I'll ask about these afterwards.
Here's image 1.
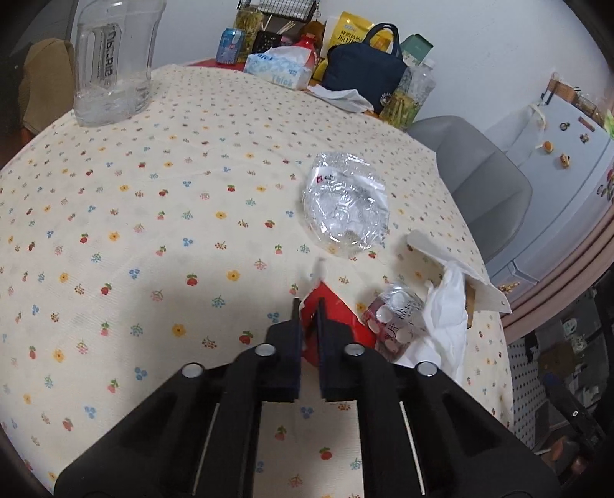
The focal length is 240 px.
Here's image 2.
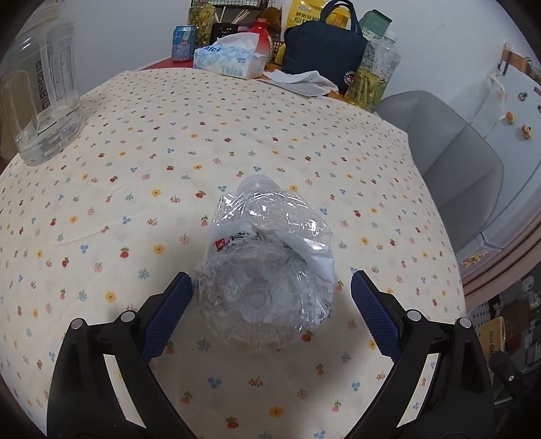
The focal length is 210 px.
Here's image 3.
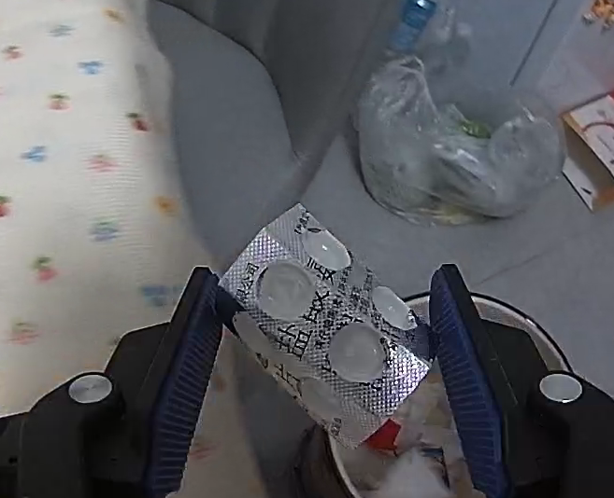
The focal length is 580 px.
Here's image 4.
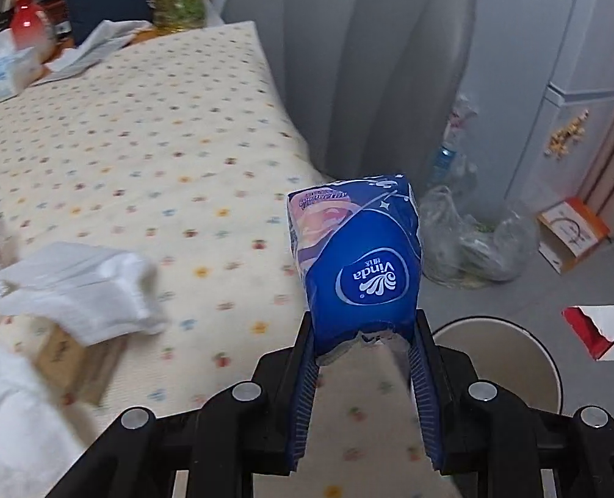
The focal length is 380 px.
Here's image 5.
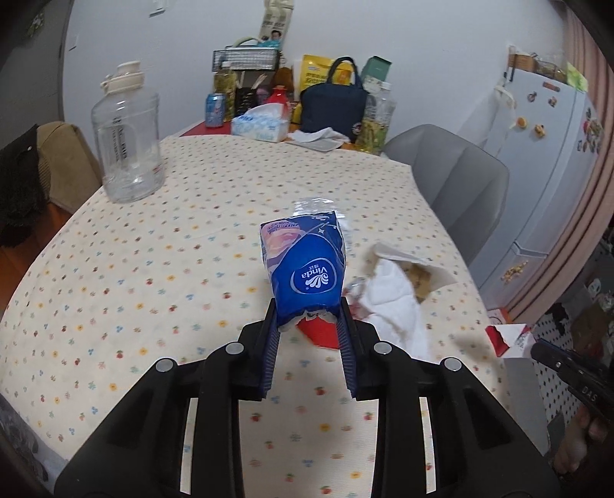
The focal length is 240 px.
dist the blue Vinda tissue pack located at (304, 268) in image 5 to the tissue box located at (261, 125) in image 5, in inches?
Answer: Measured point to point, the blue Vinda tissue pack located at (304, 268) in image 5 and the tissue box located at (261, 125) in image 5 are 21.4 in apart.
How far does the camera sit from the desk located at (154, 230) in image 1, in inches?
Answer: The range from the camera to the desk located at (154, 230) in image 1 is 5.3 in.
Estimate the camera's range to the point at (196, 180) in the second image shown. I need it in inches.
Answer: The estimated depth of the point at (196, 180) in the second image shown from the camera is 6.5 in.
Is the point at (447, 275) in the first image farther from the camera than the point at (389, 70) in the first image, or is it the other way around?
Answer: Of the point at (447, 275) in the first image and the point at (389, 70) in the first image, the more distant from the viewpoint is the point at (389, 70) in the first image.
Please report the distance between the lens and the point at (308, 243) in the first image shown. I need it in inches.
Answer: The camera's distance to the point at (308, 243) in the first image shown comes out to 6.9 in.
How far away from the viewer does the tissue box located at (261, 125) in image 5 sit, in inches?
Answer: The camera sees the tissue box located at (261, 125) in image 5 at a depth of 21.3 in.
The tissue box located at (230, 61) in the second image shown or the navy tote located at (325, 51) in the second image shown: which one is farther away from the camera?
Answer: Between the tissue box located at (230, 61) in the second image shown and the navy tote located at (325, 51) in the second image shown, the greater distance from the camera belongs to the navy tote.
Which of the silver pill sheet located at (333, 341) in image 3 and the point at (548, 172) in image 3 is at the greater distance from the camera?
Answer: Comparing the silver pill sheet located at (333, 341) in image 3 with the point at (548, 172) in image 3, the object at greater depth is the point at (548, 172) in image 3.
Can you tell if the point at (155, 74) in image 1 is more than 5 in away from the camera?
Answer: Yes.
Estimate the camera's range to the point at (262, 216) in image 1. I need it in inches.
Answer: The point at (262, 216) in image 1 sits 7.0 in from the camera.
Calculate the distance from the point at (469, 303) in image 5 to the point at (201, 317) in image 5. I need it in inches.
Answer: distance from the point at (469, 303) in image 5 to the point at (201, 317) in image 5 is roughly 12.9 in
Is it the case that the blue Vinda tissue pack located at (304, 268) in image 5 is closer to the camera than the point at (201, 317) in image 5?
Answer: Yes.
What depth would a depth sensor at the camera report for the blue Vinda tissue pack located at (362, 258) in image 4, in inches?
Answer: In camera coordinates, the blue Vinda tissue pack located at (362, 258) in image 4 has a depth of 4.3 in.
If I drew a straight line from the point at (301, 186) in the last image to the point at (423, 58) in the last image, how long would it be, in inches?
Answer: The Euclidean distance from the point at (301, 186) in the last image to the point at (423, 58) in the last image measures 38.6 in.
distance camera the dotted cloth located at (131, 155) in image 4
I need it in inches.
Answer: By my estimate, the dotted cloth located at (131, 155) in image 4 is 11.2 in from the camera.
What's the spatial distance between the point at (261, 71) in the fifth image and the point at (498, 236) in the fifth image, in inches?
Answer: From the point at (261, 71) in the fifth image to the point at (498, 236) in the fifth image it is 51.7 in.
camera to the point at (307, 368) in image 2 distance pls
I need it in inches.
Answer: The depth at the point at (307, 368) in image 2 is 3.8 in.
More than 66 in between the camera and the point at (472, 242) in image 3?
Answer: No.
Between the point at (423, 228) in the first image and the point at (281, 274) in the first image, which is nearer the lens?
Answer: Of the point at (281, 274) in the first image and the point at (423, 228) in the first image, nearest the camera position is the point at (281, 274) in the first image.
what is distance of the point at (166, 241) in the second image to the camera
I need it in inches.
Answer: The depth at the point at (166, 241) in the second image is 5.0 in.
